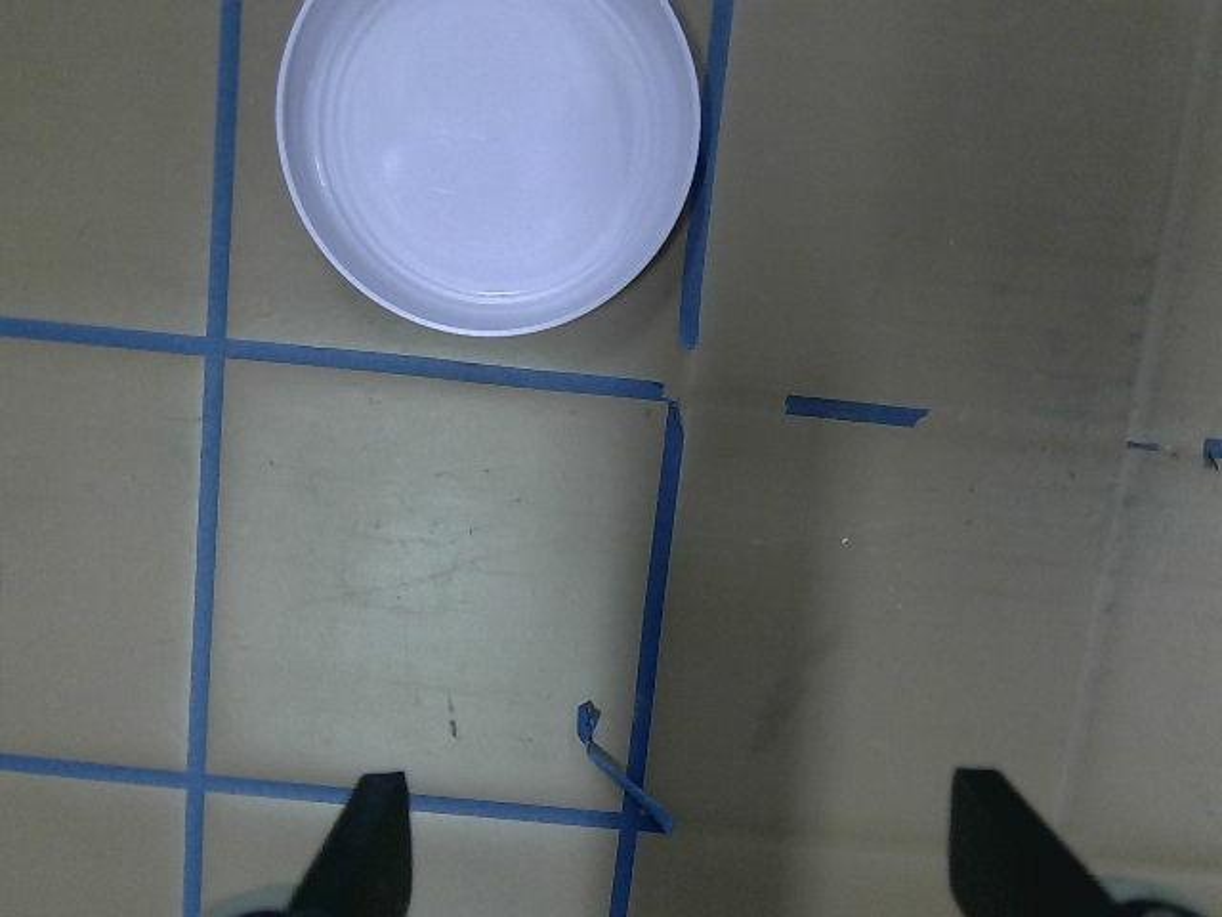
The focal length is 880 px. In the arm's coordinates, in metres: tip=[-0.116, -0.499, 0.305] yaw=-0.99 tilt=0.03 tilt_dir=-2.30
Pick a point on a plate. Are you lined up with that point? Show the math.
Plate: pixel (489, 153)
Going straight down, the gripper lands at: (635, 492)
Gap right in the image ≈ -0.072 m
Gap up in the image ≈ 0.173 m
Image right, in the arm's axes = (cos(yaw), sin(yaw)) = (cos(-0.99), sin(-0.99)) = (0.549, -0.836)
Image up, in the arm's axes = (-sin(yaw), cos(yaw)) = (0.836, 0.549)
Move = gap right * image right + gap up * image up = -0.072 * (0.549, -0.836) + 0.173 * (0.836, 0.549) = (0.105, 0.155) m
Target = tip + move = (-0.116, -0.499) + (0.105, 0.155) = (-0.011, -0.344) m
Distance to move = sqrt(0.105^2 + 0.155^2) = 0.187 m
Lined up (within 0.02 m)? 0.187 >= 0.02, so no
